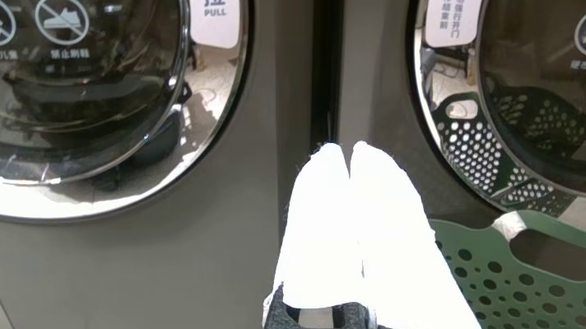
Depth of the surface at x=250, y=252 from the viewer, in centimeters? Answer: Depth: 77 centimeters.
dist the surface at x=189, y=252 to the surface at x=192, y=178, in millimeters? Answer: The distance is about 130 millimeters.
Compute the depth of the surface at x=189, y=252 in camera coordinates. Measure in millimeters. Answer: About 761 millimeters.
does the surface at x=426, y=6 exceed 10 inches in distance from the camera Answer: Yes.
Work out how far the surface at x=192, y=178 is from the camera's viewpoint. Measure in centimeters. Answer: Estimated at 69 centimeters.
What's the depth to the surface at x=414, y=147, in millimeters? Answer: I'd say 644 millimeters.
